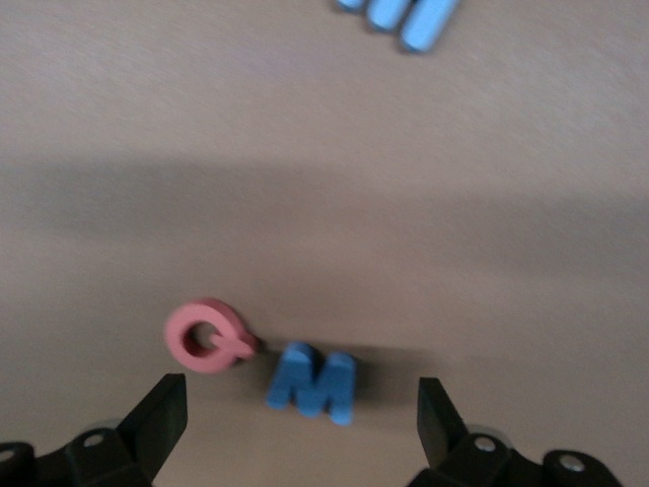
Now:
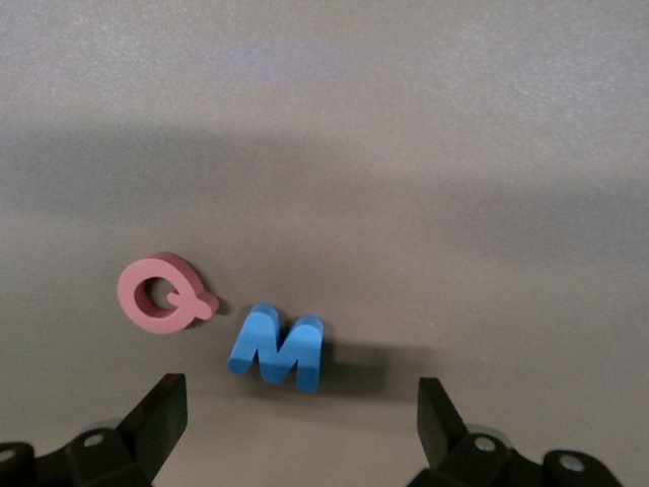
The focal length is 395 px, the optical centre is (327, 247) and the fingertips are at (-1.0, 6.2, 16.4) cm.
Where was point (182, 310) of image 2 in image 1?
[224, 351]
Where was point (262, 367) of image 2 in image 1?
[299, 403]
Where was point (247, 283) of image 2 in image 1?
[277, 317]
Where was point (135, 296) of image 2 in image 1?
[181, 338]
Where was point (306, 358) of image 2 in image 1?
[338, 391]
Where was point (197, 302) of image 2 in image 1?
[238, 343]
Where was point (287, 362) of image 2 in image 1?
[321, 396]
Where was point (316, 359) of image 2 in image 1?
[347, 391]
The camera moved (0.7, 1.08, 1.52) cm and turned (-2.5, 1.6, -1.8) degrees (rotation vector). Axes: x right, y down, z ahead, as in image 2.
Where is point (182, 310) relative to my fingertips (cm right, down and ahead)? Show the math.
Match in image 1: (224, 351)
Lens distortion: small
Corrected for the turn = (224, 351) rotated by (2.5, -1.6, 1.8) degrees = (210, 330)
Shift in x = 210 - 182 = 28 px
Pixels from centre = 210 - 327 = -117 px
Depth = (focal length × move right - pixels from centre × move ahead) / shift = (395 × 0.7 - (-117) × 1.52) / 28 = (276.5 - (-177.84)) / 28 = 454.34 / 28 = 16.2 cm
Right of the camera = (x - centre x) × depth / focal length = (182 - 327) × 16.2 / 395 = -5.9 cm
Down from the camera = (y - centre y) × depth / focal length = (310 - 247) × 16.2 / 395 = 2.6 cm
From the fingertips = (right, down, depth) - fingertips = (-5.9, 2.6, 16.2) - (-1.0, 6.2, 16.4) = (-4.9, -3.6, -0.2) cm
Would closing now pinch that exact spot? no
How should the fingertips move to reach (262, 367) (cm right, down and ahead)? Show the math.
Match in image 1: (299, 403)
Lens distortion: small
Corrected for the turn = (299, 403) rotated by (2.5, -1.6, 1.8) degrees = (284, 383)
Shift in x = 284 - 262 = 22 px
Pixels from centre = 284 - 327 = -43 px
Depth = (focal length × move right - pixels from centre × move ahead) / shift = (395 × 0.7 - (-43) × 1.52) / 22 = (276.5 - (-65.36)) / 22 = 341.86 / 22 = 15.5 cm
Right of the camera = (x - centre x) × depth / focal length = (262 - 327) × 15.5 / 395 = -2.6 cm
Down from the camera = (y - centre y) × depth / focal length = (367 - 247) × 15.5 / 395 = 4.7 cm
From the fingertips = (right, down, depth) - fingertips = (-2.6, 4.7, 15.5) - (-1.0, 6.2, 16.4) = (-1.6, -1.5, -0.9) cm
Would closing now pinch that exact spot? maybe
